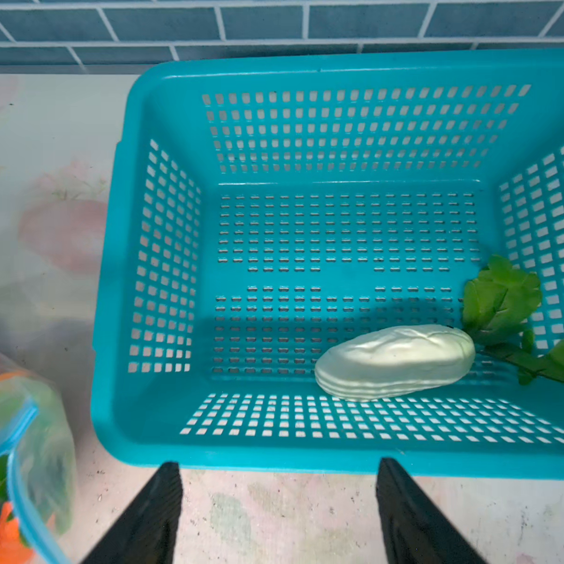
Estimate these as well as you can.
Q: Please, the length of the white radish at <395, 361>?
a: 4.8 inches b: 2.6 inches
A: a: 4.8 inches
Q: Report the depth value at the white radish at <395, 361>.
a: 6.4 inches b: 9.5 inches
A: b: 9.5 inches
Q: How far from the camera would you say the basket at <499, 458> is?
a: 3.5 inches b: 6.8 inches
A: b: 6.8 inches
